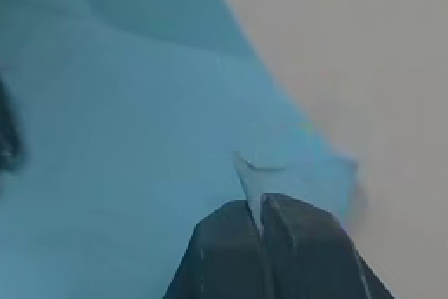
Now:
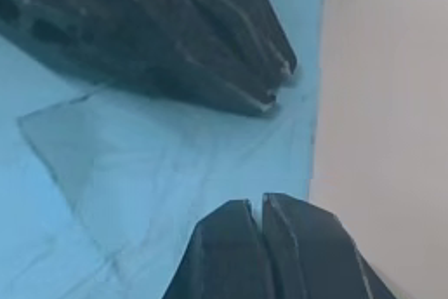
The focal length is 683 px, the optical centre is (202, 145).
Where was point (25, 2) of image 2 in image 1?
moved
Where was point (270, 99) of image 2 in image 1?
moved
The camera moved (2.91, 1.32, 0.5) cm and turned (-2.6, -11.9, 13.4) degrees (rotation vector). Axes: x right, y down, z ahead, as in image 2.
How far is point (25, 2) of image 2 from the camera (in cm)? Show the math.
In image 1: it moved, so can't triangulate
Depth ≈ 9.5 cm
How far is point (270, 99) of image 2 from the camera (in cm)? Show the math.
In image 1: it moved, so can't triangulate
Depth ≈ 10.2 cm
